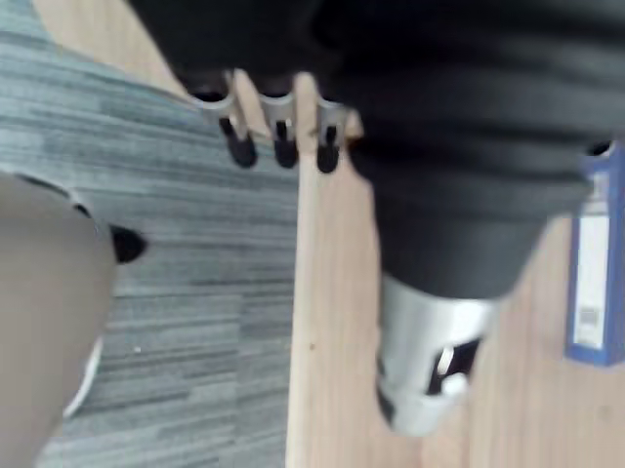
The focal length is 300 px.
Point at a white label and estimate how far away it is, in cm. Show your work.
Pixel: (593, 226)
Endpoints: (588, 345), (595, 215)
Size in the image = sqrt((595 - 588)^2 + (345 - 215)^2) = 130 px
True size: about 13.2 cm
Depth = focal length * true size / size in the image = 300 * 13.2 / 130 = 30.5 cm
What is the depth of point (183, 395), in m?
0.552
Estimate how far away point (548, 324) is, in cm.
30.4
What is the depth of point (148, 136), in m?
0.522
